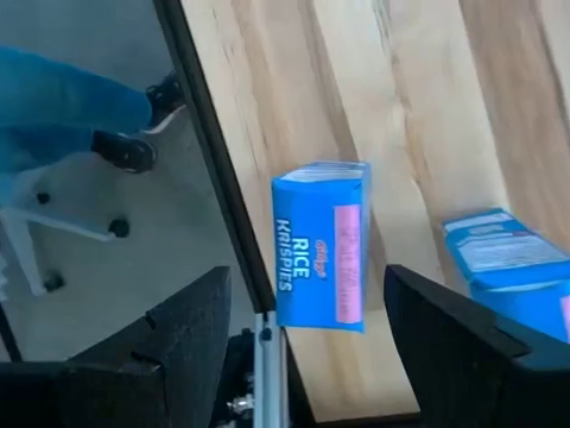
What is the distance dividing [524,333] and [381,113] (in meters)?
0.228

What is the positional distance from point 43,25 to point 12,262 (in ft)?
2.883

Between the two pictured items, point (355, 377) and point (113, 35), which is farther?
point (113, 35)

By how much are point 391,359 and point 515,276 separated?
0.171m

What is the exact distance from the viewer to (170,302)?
8.1cm

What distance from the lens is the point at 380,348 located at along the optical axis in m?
0.304

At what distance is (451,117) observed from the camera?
0.263 m

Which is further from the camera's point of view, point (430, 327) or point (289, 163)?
point (289, 163)

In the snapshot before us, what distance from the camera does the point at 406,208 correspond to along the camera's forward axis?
0.280m

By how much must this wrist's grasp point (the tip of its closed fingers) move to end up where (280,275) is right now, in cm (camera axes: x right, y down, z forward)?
(-1.0, 1.0, 6.9)

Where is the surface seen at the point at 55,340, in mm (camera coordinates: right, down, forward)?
(-907, 499, 1482)

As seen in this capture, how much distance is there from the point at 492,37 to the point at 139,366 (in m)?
0.282

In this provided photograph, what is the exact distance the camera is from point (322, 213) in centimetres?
16.7

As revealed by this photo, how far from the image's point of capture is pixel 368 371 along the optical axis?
0.311 meters

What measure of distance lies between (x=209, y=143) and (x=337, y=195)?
175mm

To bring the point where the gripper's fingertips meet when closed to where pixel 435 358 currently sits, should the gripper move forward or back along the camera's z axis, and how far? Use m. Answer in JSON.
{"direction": "back", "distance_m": 0.031}

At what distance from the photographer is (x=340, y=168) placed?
224mm

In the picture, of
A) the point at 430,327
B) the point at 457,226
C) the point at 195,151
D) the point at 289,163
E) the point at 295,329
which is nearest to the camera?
the point at 430,327

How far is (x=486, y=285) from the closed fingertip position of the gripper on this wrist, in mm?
92

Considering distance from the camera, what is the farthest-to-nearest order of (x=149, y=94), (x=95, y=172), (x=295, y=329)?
1. (x=95, y=172)
2. (x=149, y=94)
3. (x=295, y=329)

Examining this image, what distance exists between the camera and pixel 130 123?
103.6 centimetres

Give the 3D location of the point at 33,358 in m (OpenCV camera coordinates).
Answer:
(-1.027, 0.590, 1.531)

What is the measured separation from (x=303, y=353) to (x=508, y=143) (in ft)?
0.723

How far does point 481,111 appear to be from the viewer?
258 mm

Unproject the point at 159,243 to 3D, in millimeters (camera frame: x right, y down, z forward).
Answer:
(-421, 98, 1282)

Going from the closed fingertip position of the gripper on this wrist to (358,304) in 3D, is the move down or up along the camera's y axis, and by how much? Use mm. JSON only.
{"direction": "down", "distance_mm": 22}

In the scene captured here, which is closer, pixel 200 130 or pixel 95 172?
pixel 200 130
